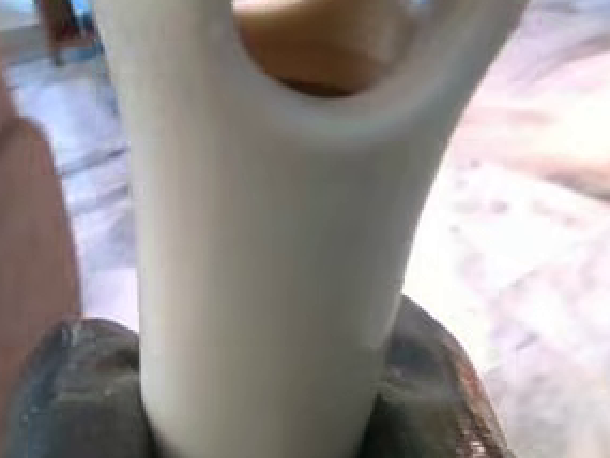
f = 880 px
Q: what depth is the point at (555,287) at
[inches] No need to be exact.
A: 54 inches
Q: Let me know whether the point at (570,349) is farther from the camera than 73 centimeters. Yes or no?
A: yes
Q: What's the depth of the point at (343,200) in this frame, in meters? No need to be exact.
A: 0.06 meters
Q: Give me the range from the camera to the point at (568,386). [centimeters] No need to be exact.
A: 120 centimeters
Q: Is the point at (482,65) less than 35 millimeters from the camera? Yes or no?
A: no
